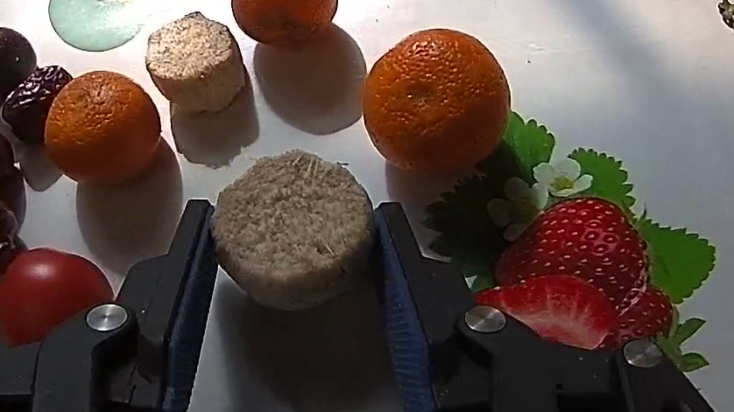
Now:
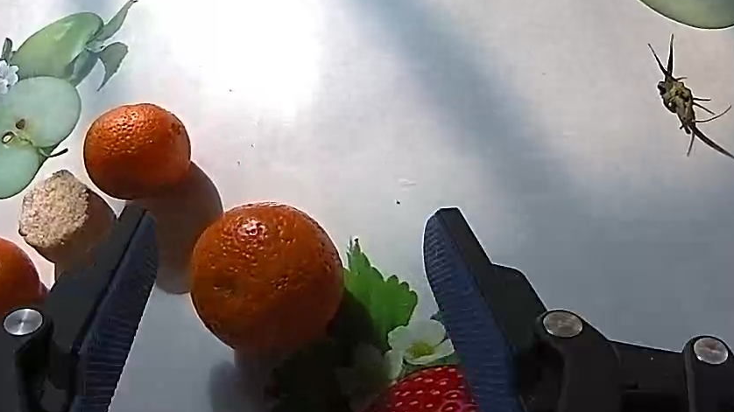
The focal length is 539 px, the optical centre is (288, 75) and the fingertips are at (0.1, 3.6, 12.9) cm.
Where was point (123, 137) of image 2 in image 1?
out of view
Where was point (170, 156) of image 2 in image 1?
out of view
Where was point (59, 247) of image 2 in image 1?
[198, 81]
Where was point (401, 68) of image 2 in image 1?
out of view
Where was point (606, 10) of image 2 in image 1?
out of view
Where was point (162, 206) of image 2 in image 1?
[297, 55]
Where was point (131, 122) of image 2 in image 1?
out of view
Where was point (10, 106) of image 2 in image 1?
out of view
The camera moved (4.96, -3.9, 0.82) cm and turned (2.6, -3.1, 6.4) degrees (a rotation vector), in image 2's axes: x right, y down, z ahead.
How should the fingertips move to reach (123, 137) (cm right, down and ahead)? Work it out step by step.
In image 1: out of view, so can't triangulate
Depth by eye ≈ 14.2 cm
Right of the camera ≈ -4.5 cm
Down from the camera ≈ 1.7 cm
Offset = (right, down, depth) − fingertips = (-4.5, 1.7, 14.2) − (0.1, 3.6, 12.9) = (-4.6, -1.9, 1.3) cm
Between the fingers? no
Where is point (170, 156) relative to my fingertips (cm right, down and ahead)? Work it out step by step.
In image 1: out of view, so can't triangulate
Depth by eye ≈ 14.4 cm
Right of the camera = (x − centre x) × depth / focal length = (170 − 288) × 14.4 / 539 = -3.2 cm
Down from the camera = (y − centre y) × depth / focal length = (156 − 75) × 14.4 / 539 = 2.2 cm
Offset = (right, down, depth) − fingertips = (-3.2, 2.2, 14.4) − (0.1, 3.6, 12.9) = (-3.3, -1.4, 1.5) cm
Between the fingers? no
